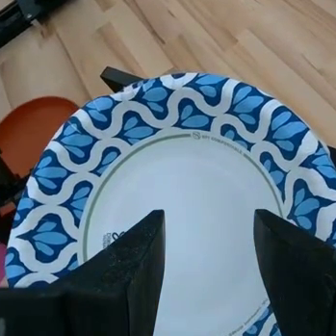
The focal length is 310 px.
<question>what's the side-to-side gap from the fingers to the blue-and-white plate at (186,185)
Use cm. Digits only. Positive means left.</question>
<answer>0.9</answer>
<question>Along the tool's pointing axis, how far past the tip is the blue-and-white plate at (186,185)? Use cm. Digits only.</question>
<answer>9.4</answer>
